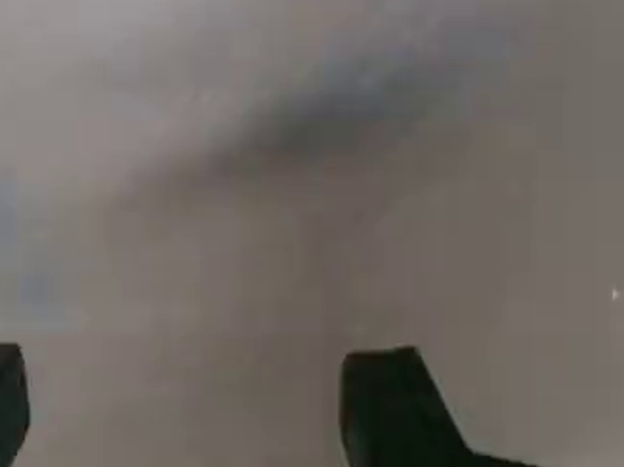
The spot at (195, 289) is 0.0 cm above the tabletop.
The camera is 36.4 cm above the tabletop.
